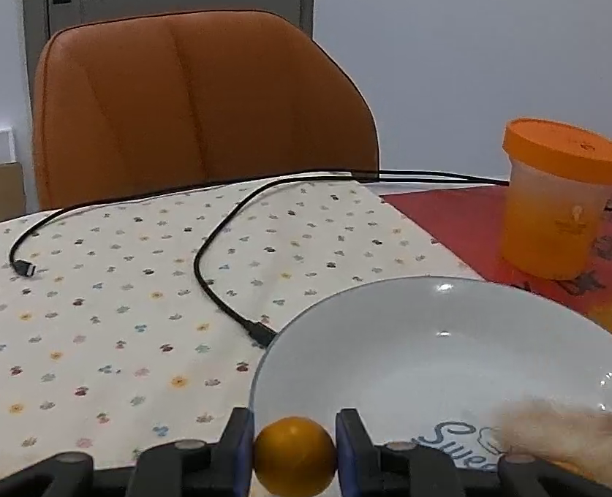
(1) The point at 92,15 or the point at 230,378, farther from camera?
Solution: The point at 92,15 is further.
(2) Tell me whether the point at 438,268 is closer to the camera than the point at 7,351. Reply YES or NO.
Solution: NO.
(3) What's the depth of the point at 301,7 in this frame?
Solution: Maybe 166.6 cm.
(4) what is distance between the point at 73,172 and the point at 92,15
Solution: Just about 115.9 cm.
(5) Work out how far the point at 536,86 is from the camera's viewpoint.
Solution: It's roughly 94.1 cm from the lens.
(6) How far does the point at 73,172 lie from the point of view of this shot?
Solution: 49.8 cm or so.
